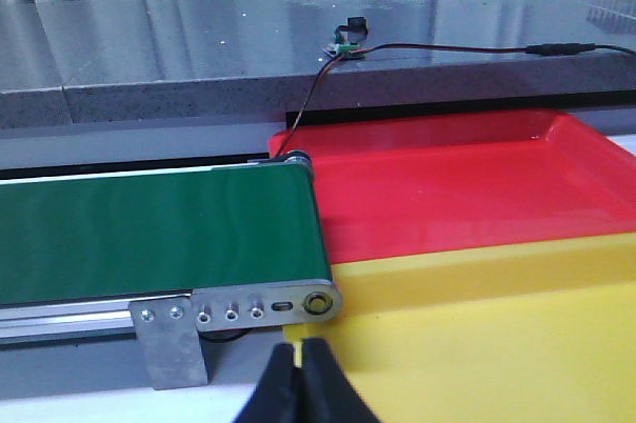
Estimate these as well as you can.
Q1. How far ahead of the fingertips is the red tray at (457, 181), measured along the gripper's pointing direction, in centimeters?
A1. 40.7 centimeters

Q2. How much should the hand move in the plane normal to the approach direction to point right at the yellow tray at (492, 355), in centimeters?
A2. right: 11.6 centimeters, down: 10.7 centimeters

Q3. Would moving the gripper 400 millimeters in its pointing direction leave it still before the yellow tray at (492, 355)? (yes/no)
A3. no

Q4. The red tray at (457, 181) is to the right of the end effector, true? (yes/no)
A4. yes

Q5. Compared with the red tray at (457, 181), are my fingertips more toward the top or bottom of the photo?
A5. bottom

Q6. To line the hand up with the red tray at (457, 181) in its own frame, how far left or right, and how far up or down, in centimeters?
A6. right: 15.4 centimeters, down: 5.5 centimeters

